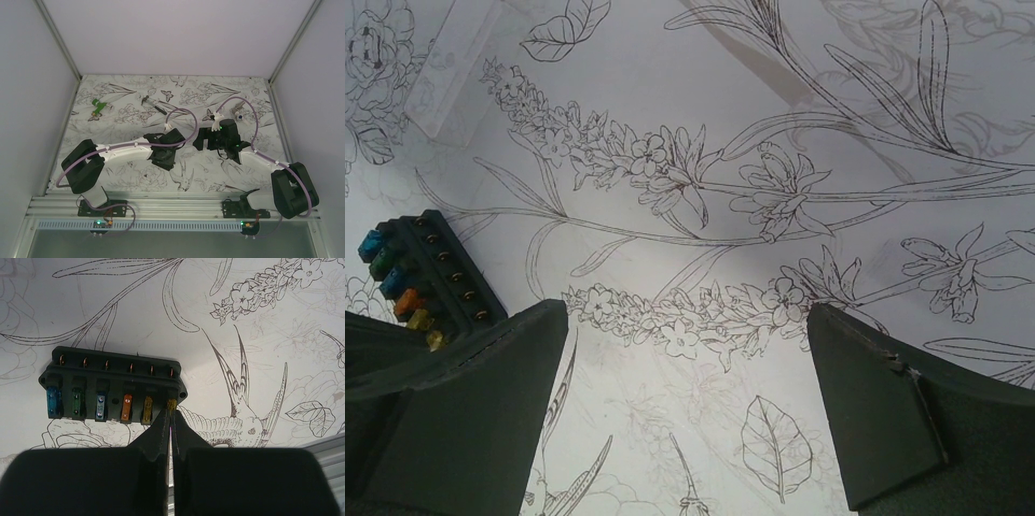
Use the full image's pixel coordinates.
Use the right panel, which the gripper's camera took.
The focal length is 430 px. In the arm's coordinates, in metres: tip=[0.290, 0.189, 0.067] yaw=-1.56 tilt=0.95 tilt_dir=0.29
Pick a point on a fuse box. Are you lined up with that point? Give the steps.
Fuse box: pixel (415, 279)
Going straight down, the gripper lands at: (728, 299)
Error right in the picture ≈ -0.182 m
Error up in the picture ≈ 0.009 m
Picture right, in the arm's axes = (cos(yaw), sin(yaw)) = (cos(-1.56), sin(-1.56)) = (0.011, -1.000)
Picture up, in the arm's axes = (-sin(yaw), cos(yaw)) = (1.000, 0.011)
Move = error right × picture right + error up × picture up = -0.182 × (0.011, -1.000) + 0.009 × (1.000, 0.011) = (0.007, 0.182) m
Goal = tip + move = (0.290, 0.189) + (0.007, 0.182) = (0.297, 0.371) m
Length of the move = √(0.007² + 0.182²) = 0.182 m
Lined up (within 0.02 m)? 0.182 ≥ 0.02, so no
